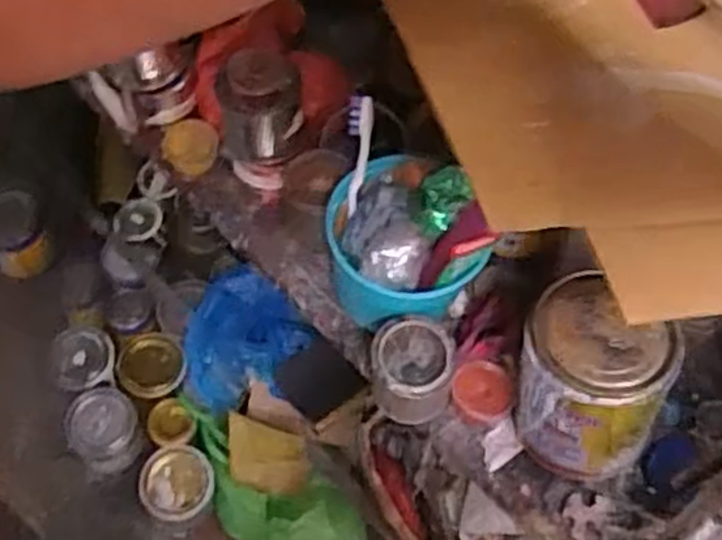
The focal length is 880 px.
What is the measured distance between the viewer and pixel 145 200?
1.37 m

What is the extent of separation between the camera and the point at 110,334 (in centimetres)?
136.7

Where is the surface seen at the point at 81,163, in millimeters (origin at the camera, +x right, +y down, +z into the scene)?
(-449, -171, 1392)

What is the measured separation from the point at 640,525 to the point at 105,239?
1.00 metres

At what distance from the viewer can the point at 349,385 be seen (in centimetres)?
119.4

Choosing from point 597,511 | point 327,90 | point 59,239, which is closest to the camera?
point 597,511

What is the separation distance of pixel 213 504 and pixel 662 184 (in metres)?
0.89

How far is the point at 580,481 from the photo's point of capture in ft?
2.29

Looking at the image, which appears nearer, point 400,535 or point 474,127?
point 474,127

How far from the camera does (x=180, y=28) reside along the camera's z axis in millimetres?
373

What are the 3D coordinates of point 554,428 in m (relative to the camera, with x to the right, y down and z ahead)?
(0.139, 0.114, 0.652)

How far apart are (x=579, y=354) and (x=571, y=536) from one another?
0.17 metres

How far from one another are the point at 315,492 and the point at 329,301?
484 mm

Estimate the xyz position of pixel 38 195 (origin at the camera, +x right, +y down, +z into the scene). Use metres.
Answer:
(-0.536, -0.124, 1.438)

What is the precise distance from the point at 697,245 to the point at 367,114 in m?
0.28

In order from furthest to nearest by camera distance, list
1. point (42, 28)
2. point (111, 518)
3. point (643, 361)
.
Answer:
point (111, 518), point (643, 361), point (42, 28)

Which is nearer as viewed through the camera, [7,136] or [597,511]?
[597,511]

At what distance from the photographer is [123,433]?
1313 millimetres

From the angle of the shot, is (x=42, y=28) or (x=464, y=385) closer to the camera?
(x=42, y=28)

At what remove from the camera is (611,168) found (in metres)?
0.55

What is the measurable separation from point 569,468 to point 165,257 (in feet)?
2.94

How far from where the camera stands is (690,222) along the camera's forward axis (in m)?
0.56

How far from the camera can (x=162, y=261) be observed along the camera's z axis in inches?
56.25
